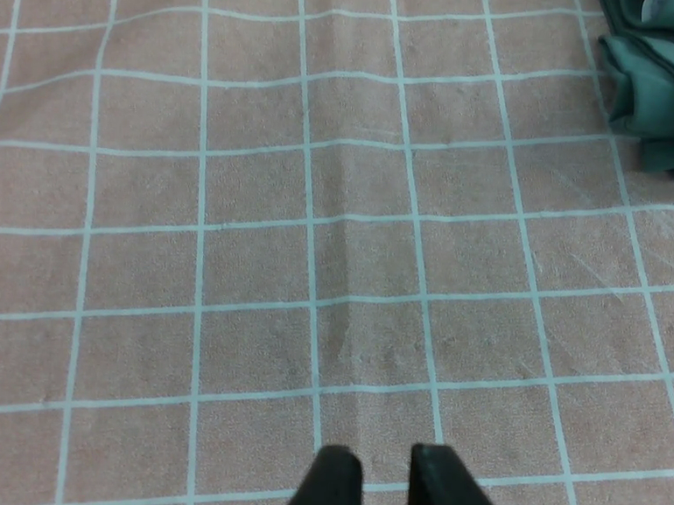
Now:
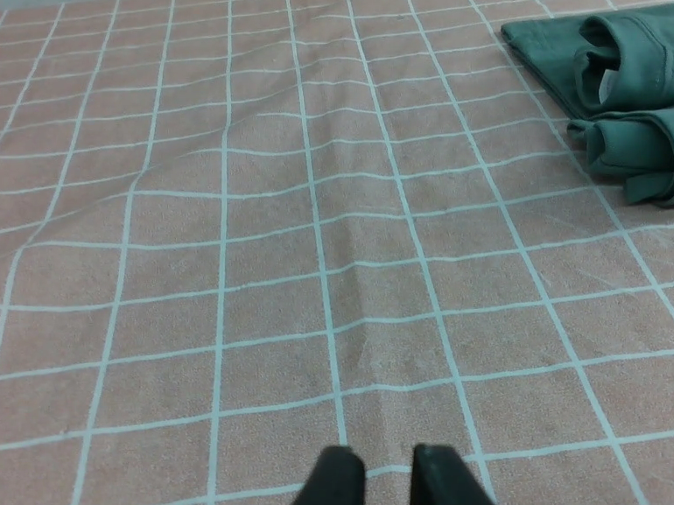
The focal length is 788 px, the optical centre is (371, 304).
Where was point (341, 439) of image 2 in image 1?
[316, 445]
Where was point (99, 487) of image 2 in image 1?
[82, 471]
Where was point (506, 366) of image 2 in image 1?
[482, 374]
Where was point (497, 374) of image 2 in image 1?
[473, 383]
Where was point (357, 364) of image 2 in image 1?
[337, 356]
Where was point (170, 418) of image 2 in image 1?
[149, 396]
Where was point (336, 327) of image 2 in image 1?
[319, 299]
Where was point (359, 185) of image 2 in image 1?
[357, 92]
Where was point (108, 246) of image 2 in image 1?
[74, 149]
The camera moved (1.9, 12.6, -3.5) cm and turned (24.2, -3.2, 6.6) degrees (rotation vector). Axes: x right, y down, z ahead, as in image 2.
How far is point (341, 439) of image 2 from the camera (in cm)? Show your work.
Match in image 1: (316, 445)
Lens distortion: small
Without the rotation = (316, 445) rotated by (-24.2, 3.2, -6.6) degrees = (396, 845)
Disparity in y = 845 - 439 = 406 px
Pixels from centre = 845 - 304 = 541 px
Depth = (focal length * move down - pixels from centre * move ahead) / disparity = (788 * 12.6 - 541 * (-3.5)) / 406 = (9928.8 - (-1893.5)) / 406 = 11822.3 / 406 = 29.1 cm
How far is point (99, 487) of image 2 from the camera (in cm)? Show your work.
Match in image 1: (82, 471)
Lens distortion: small
Without the rotation = (82, 471) rotated by (-24.2, 3.2, -6.6) degrees = (121, 911)
Disparity in y = 911 - 487 = 424 px
Pixels from centre = 911 - 304 = 607 px
Depth = (focal length * move down - pixels from centre * move ahead) / disparity = (788 * 12.6 - 607 * (-3.5)) / 424 = (9928.8 - (-2124.5)) / 424 = 12053.3 / 424 = 28.4 cm
